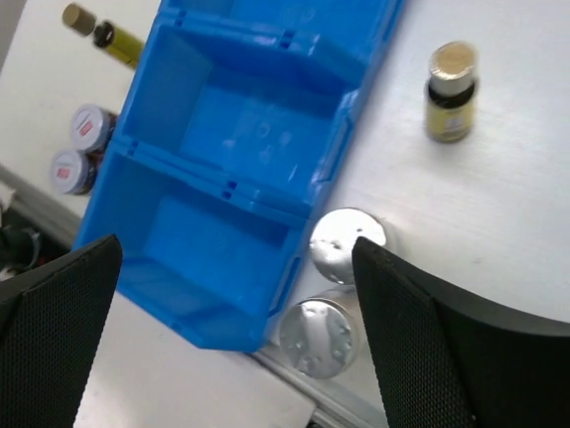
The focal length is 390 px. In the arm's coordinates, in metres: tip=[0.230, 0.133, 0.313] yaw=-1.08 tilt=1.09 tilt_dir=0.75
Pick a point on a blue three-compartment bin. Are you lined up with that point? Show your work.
Blue three-compartment bin: pixel (264, 52)
Going straight down, the gripper lands at: (335, 249)
Gap right in the image ≈ -0.080 m
Gap up in the image ≈ 0.198 m
Image right, in the arm's axes = (cos(yaw), sin(yaw)) = (cos(-1.08), sin(-1.08)) = (0.471, -0.882)
Image up, in the arm's axes = (-sin(yaw), cos(yaw)) = (0.882, 0.471)
Move = gap right * image right + gap up * image up = -0.080 * (0.471, -0.882) + 0.198 * (0.882, 0.471) = (0.137, 0.164) m
New position = tip + move = (0.230, 0.133) + (0.137, 0.164) = (0.367, 0.297) m
Distance to move = sqrt(0.137^2 + 0.164^2) = 0.214 m
Lined up (within 0.02 m)? 0.214 >= 0.02, so no
